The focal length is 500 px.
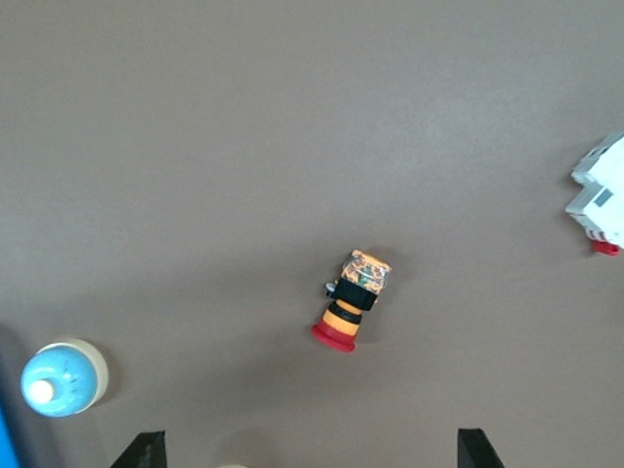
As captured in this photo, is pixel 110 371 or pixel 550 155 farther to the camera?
pixel 110 371

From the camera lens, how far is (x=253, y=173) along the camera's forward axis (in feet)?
1.333

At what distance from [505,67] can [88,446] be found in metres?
0.476

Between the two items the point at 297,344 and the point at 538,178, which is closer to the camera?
the point at 538,178

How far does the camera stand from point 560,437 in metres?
0.392

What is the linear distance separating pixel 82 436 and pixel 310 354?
220 mm

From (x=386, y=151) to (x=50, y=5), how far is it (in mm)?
293

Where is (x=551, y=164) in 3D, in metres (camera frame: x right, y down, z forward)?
(0.187, -0.055, 0.377)

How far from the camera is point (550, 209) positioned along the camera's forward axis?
379 millimetres

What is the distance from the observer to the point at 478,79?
379 millimetres

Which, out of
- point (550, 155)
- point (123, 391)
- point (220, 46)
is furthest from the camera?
point (123, 391)

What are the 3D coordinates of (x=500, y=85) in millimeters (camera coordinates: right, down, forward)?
(146, -115, 377)

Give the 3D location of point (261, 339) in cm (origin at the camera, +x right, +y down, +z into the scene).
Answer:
(-4.2, 8.9, 41.7)

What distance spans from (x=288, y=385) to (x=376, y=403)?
0.250ft

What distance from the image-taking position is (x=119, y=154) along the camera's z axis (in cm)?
41.9

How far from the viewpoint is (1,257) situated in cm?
43.9

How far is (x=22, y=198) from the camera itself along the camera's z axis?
0.432 metres

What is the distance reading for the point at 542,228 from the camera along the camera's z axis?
0.381m

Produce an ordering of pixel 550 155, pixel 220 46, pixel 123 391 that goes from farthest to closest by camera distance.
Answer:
pixel 123 391 > pixel 220 46 > pixel 550 155

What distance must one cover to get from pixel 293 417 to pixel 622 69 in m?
0.382

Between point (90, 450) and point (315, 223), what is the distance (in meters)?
0.288

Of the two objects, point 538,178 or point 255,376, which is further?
point 255,376

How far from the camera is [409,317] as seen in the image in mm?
400
